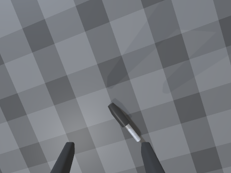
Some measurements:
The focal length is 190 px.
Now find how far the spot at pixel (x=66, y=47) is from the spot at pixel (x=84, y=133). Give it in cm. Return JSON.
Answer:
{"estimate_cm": 7.6}
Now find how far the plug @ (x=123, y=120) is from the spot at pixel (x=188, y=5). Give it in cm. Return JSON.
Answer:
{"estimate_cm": 10.0}
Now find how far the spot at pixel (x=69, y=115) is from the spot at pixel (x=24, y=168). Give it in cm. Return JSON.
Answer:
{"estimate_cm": 7.1}
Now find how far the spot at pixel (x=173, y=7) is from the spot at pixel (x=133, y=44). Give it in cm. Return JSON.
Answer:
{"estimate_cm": 3.9}
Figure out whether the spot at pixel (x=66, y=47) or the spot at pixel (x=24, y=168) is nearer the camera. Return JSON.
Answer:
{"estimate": "spot at pixel (x=66, y=47)"}
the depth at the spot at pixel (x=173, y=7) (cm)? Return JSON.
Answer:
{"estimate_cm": 14.0}
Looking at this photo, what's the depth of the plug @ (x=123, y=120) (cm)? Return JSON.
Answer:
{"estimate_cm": 15.0}
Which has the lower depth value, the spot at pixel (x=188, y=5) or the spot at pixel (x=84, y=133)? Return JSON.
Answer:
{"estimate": "spot at pixel (x=188, y=5)"}
